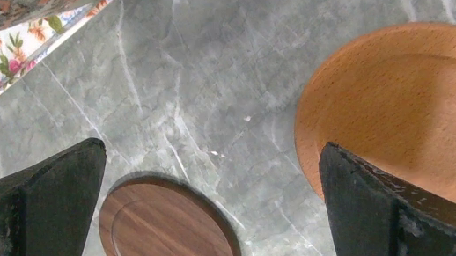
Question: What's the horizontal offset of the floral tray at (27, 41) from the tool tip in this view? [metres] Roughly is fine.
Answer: Close to 0.10 m left.

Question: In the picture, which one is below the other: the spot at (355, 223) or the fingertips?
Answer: In the picture, the spot at (355, 223) is below the fingertips.

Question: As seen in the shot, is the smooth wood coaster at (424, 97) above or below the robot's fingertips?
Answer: In the shot, the smooth wood coaster at (424, 97) is above the robot's fingertips.

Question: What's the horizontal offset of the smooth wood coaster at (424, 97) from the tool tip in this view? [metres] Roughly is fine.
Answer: Close to 0.08 m right.

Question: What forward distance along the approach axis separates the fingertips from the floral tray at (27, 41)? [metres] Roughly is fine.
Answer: Looks like 0.08 m.

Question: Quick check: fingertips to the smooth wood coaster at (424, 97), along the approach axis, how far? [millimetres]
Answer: Estimated 8 mm.

